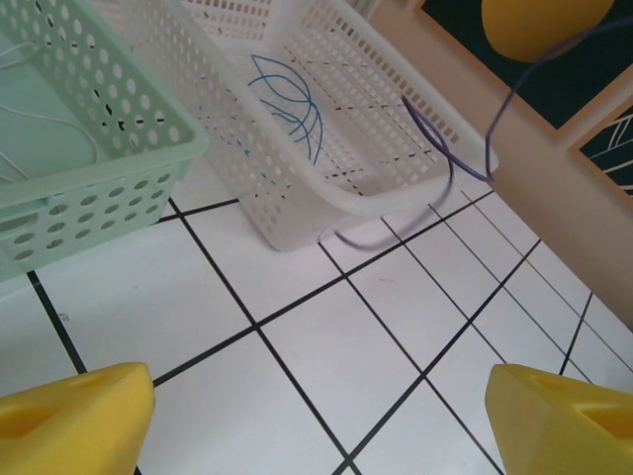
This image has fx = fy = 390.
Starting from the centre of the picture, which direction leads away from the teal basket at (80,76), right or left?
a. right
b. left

a

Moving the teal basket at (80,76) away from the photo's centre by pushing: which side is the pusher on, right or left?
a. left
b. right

b

